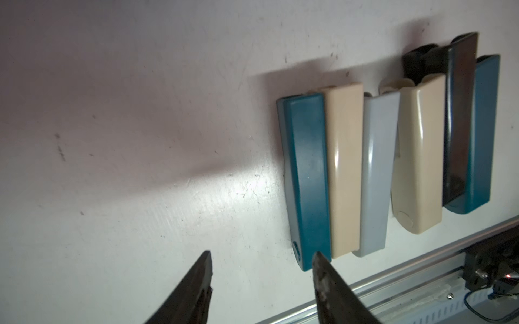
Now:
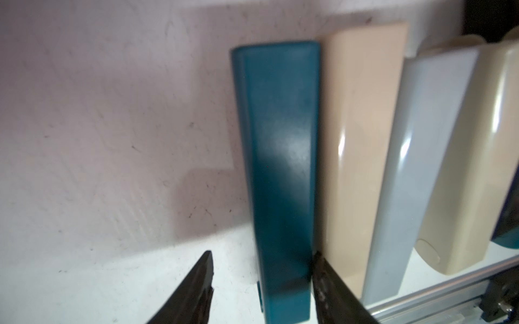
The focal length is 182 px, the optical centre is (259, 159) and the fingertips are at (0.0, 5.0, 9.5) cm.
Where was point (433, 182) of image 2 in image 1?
[391, 173]
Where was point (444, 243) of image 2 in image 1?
[413, 213]
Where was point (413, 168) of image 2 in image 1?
[377, 167]
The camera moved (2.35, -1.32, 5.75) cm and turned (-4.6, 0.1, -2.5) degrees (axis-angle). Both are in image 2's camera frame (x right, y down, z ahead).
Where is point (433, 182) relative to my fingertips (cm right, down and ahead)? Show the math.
Same point in image 1: (391, 173)
Lens distortion: small
Without the rotation = (391, 173) rotated by (4.6, -0.1, 2.5) degrees = (390, 164)
Parallax in x = 390 − 433 = -43 px
Pixels from centre = 390 − 259 = 131 px
Depth = (focal length × move right − pixels from centre × move ahead) / parallax = (182 × 2.35 − 131 × 5.75) / (-43) = (427.7 − 753.25) / (-43) = -325.55 / (-43) = 7.6 cm
Right of the camera = (x − centre x) × depth / focal length = (433 − 259) × 7.6 / 182 = 7.3 cm
Down from the camera = (y − centre y) × depth / focal length = (182 − 159) × 7.6 / 182 = 1.0 cm
Offset = (right, down, depth) − fingertips = (7.3, 1.0, 7.6) − (0.0, 5.0, 9.5) = (7.3, -4.0, -1.9) cm
Would closing now pinch that exact spot? no
